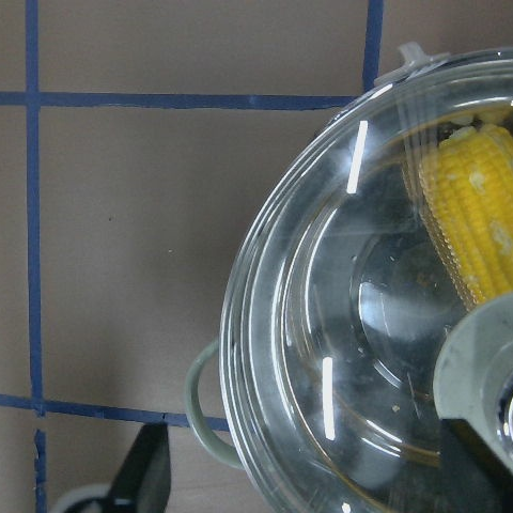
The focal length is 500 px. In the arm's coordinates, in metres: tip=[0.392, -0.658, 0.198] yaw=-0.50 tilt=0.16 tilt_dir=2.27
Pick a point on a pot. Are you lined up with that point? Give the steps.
Pot: at (361, 339)
Where the gripper would land: (320, 337)
Gap right in the picture ≈ 0.026 m
Gap up in the picture ≈ -0.003 m
Picture right, in the arm's axes = (cos(yaw), sin(yaw)) = (cos(-0.50), sin(-0.50)) = (0.878, -0.479)
Picture up, in the arm's axes = (-sin(yaw), cos(yaw)) = (0.479, 0.878)
Move = gap right × picture right + gap up × picture up = 0.026 × (0.878, -0.479) + (-0.003) × (0.479, 0.878) = (0.021, -0.015) m
New position = tip + move = (0.392, -0.658) + (0.021, -0.015) = (0.413, -0.673) m
Length of the move = √(0.021² + (-0.015)²) = 0.026 m
Lined up (within 0.02 m)? 0.026 ≥ 0.02, so no
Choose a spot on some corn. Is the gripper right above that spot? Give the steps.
Corn: at (484, 213)
Where the gripper would land: (320, 337)
Gap right in the picture ≈ 0.082 m
Gap up in the picture ≈ 0.072 m
Picture right, in the arm's axes = (cos(yaw), sin(yaw)) = (cos(-0.50), sin(-0.50)) = (0.878, -0.479)
Picture up, in the arm's axes = (-sin(yaw), cos(yaw)) = (0.479, 0.878)
Move = gap right × picture right + gap up × picture up = 0.082 × (0.878, -0.479) + 0.072 × (0.479, 0.878) = (0.106, 0.024) m
New position = tip + move = (0.392, -0.658) + (0.106, 0.024) = (0.498, -0.634) m
Length of the move = √(0.106² + 0.024²) = 0.109 m
Lined up (within 0.02 m)? 0.109 ≥ 0.02, so no
